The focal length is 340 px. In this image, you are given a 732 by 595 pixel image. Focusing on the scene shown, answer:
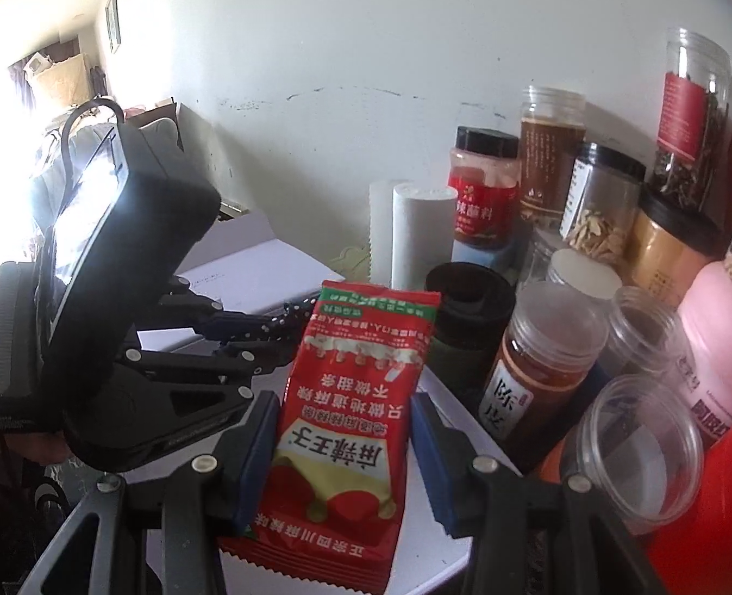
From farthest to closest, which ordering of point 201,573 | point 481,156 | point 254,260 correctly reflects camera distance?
point 254,260, point 481,156, point 201,573

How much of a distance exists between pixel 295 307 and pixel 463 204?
0.181 metres

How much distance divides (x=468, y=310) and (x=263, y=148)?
1.829 ft

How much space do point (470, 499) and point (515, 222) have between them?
0.278 metres

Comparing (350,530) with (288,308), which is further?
(288,308)

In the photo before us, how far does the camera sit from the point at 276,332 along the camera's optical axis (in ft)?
0.662

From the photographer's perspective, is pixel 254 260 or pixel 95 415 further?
pixel 254 260

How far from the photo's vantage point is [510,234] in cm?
29.8

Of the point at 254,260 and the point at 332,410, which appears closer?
the point at 332,410

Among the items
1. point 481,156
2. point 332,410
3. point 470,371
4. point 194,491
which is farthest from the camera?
point 481,156

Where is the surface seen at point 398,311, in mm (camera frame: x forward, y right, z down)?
(150, 15, 6)

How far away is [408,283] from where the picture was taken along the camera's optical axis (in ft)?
0.957

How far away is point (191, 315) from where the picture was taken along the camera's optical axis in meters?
0.169

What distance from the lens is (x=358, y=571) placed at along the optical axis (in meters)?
0.080

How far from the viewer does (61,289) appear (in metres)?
0.063

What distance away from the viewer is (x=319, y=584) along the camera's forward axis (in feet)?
0.484

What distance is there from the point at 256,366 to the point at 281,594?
0.486ft

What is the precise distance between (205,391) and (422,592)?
0.138 m

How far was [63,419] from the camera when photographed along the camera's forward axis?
0.069 meters

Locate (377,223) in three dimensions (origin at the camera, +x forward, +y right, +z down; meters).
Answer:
(0.289, 0.011, -0.065)

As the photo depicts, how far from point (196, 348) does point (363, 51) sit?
395 millimetres

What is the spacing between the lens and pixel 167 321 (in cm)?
15.7

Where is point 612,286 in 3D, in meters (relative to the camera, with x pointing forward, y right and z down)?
(0.182, 0.168, -0.009)
